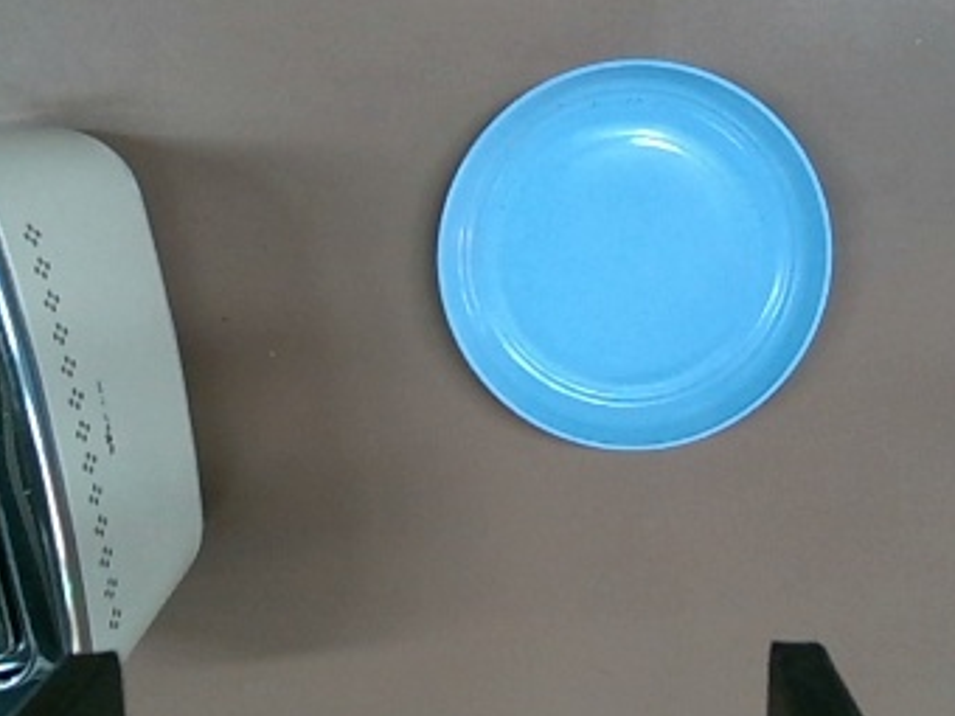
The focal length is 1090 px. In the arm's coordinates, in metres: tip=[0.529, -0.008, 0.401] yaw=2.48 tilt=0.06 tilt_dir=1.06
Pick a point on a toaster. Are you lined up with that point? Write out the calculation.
Toaster: at (96, 388)
Spot straight below the gripper: (496, 265)
Gap right in the picture ≈ -0.162 m
Gap up in the picture ≈ -0.030 m
Picture right, in the arm's axes = (cos(yaw), sin(yaw)) = (cos(2.48), sin(2.48)) = (-0.789, 0.614)
Picture up, in the arm's axes = (-sin(yaw), cos(yaw)) = (-0.614, -0.789)
Move = gap right · picture right + gap up · picture up = -0.162 · (-0.789, 0.614) + (-0.030) · (-0.614, -0.789) = (0.146, -0.076) m
New position = tip + move = (0.529, -0.008) + (0.146, -0.076) = (0.675, -0.084) m
Distance to move = √(0.146² + (-0.076)²) = 0.165 m
Lined up (within 0.02 m)? 0.165 ≥ 0.02, so no
